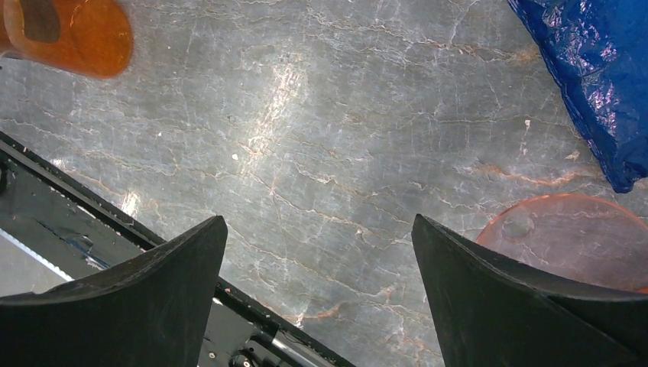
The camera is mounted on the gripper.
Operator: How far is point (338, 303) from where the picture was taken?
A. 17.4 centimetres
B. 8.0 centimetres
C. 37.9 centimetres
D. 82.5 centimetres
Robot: C.
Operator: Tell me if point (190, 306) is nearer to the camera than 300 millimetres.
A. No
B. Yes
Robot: B.
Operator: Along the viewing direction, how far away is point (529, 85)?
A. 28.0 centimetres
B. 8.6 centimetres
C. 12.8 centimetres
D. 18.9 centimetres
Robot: A.
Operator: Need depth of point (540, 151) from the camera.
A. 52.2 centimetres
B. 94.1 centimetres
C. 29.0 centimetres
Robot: C.
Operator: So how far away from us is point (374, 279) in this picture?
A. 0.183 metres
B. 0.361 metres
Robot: B.
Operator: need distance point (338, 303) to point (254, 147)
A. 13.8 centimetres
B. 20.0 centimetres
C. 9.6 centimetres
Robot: B.
